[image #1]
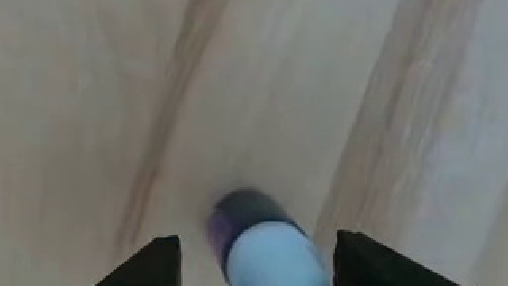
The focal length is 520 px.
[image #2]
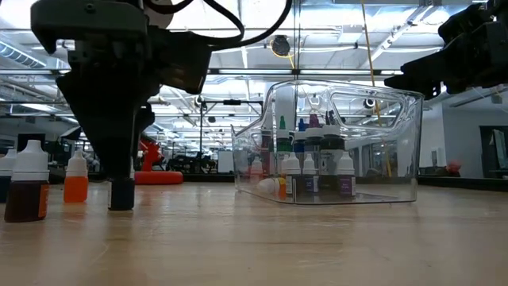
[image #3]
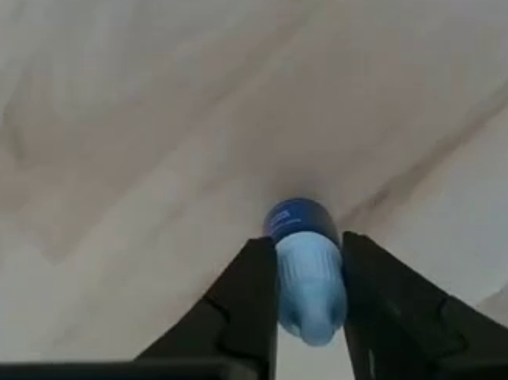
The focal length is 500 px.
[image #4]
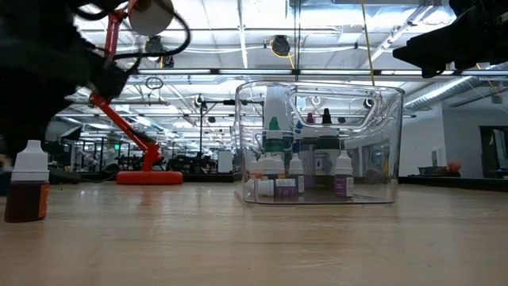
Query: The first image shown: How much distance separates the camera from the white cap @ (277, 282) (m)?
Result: 0.094
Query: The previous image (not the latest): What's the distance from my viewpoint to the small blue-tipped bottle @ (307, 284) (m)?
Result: 0.094
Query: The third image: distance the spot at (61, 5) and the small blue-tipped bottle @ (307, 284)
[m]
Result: 0.090
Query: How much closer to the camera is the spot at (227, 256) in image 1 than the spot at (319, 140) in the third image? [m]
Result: 0.023
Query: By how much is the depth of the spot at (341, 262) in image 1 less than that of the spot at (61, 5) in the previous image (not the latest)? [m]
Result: 0.021
